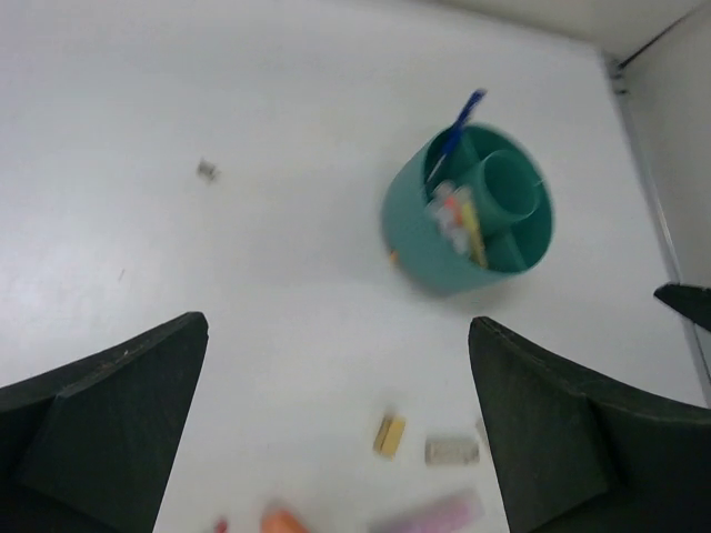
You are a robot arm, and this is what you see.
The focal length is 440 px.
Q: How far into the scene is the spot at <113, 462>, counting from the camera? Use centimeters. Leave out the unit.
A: 9.3
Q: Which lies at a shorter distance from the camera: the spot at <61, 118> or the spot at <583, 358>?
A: spot at <61, 118>
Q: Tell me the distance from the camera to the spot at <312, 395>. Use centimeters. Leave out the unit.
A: 37.4
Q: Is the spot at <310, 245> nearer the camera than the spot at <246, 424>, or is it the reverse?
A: spot at <246, 424>
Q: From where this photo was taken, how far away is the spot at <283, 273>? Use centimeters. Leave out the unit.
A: 39.3
